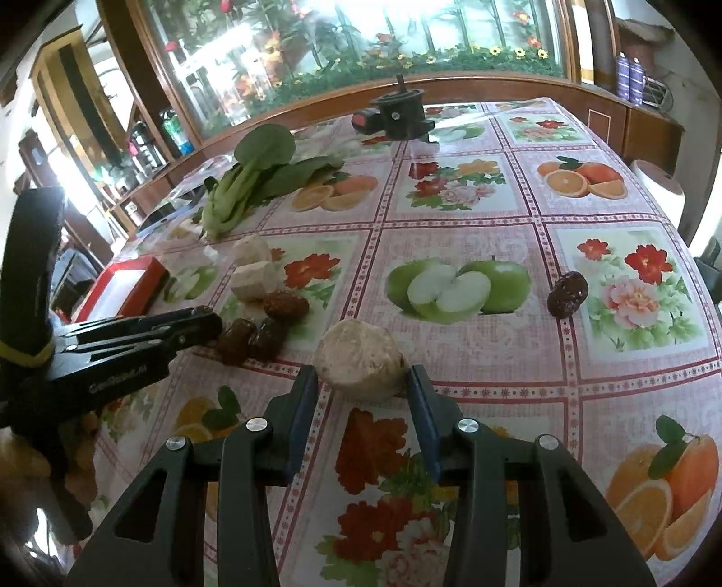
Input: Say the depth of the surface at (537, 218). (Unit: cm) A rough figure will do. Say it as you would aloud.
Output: Sixteen centimetres.
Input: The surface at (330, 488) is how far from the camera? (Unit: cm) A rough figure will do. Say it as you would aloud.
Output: Ten centimetres.
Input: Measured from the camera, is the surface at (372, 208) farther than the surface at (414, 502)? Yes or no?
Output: Yes.
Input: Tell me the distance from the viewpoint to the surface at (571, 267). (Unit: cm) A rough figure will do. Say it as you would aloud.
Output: Thirteen centimetres.
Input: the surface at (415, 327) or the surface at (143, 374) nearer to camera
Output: The surface at (143, 374).
